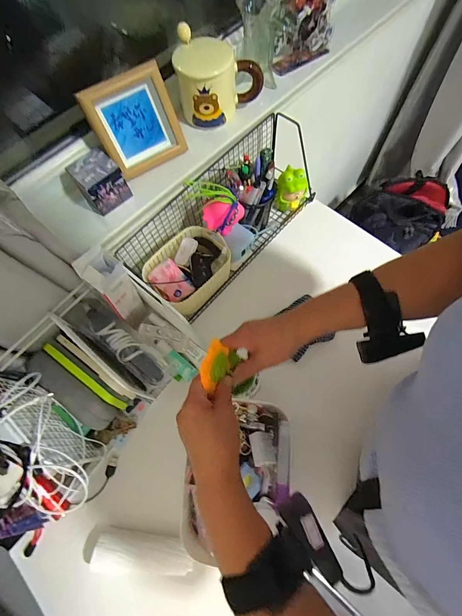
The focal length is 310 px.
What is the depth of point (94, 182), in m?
0.425
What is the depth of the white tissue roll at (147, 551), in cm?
44.3
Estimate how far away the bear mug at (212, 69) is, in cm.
48.9
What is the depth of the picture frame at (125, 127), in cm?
45.2
